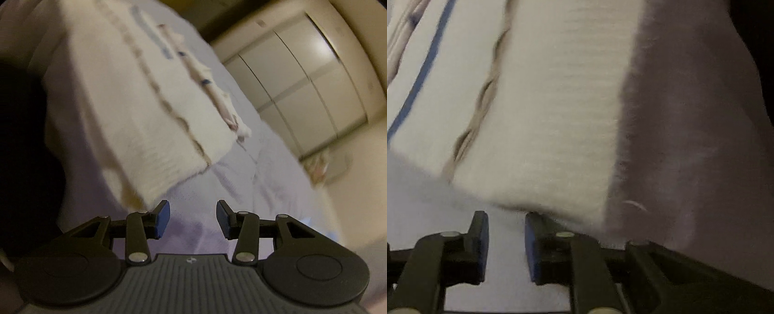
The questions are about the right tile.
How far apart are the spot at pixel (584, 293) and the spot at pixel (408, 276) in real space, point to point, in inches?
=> 1.7 inches
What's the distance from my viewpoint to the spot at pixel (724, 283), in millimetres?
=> 76 millimetres
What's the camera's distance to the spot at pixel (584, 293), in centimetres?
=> 7.6 centimetres
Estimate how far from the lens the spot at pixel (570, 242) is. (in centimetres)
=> 10.6 centimetres
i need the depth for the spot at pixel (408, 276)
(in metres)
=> 0.074 metres
